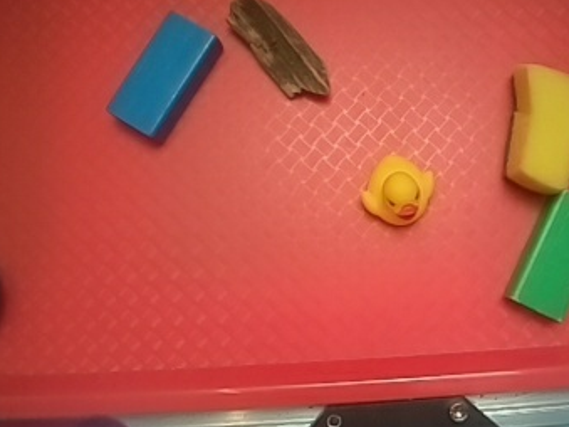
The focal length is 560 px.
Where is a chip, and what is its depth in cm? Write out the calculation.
Location: (281, 44)
Edge pixels: (257, 63), (296, 31)
Size in pixels = √((296 − 257)² + (63 − 31)²) = 50 px
Actual size ≈ 2.6 cm
Depth = focal length × actual size / size in pixels = 560 × 2.6 / 50 = 29.1 cm
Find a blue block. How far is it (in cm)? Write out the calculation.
Location: (165, 76)
Edge pixels: (131, 129), (199, 27)
Size in pixels = √((199 − 131)² + (129 − 27)²) = 123 px
Actual size ≈ 6.2 cm
Depth = focal length × actual size / size in pixels = 560 × 6.2 / 123 = 28.2 cm
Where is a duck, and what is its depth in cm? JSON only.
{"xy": [400, 192], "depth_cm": 27.2}
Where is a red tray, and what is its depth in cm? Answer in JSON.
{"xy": [306, 379], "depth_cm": 26.8}
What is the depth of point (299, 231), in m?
0.284
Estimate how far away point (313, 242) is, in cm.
28.3
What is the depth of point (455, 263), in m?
0.283
